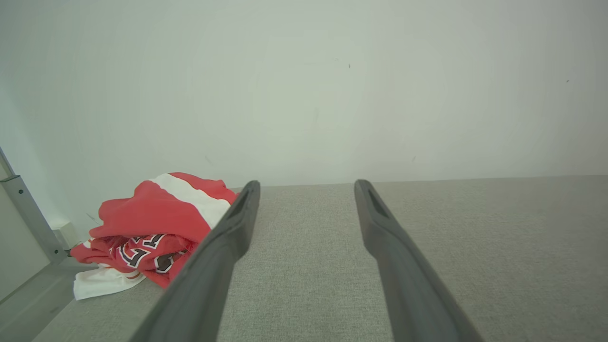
How far do you reckon the spot at column 425, row 103 is from the spot at column 521, row 65?
a. 5 inches
b. 2 inches
c. 10 inches
d. 20 inches
c
How far do you reckon the spot at column 69, row 201 is from the spot at column 490, row 188?
a. 66 inches
b. 47 inches
c. 24 inches
d. 33 inches
b
How far do you reckon the spot at column 309, row 320 is from the spot at column 252, row 154?
a. 41 inches
b. 85 inches
c. 20 inches
c
Depth reading at the spot at column 521, row 65?
a. 21 inches
b. 11 inches
a
distance camera the spot at column 309, row 320
a. 5 inches
b. 17 inches
c. 33 inches
d. 9 inches
d
Please verify whether the lens is less than 10 inches from the spot at column 425, row 103.
a. No
b. Yes
a
Checking: how far is the spot at column 252, row 154 from my camera right now?
a. 5 inches
b. 25 inches
c. 12 inches
b
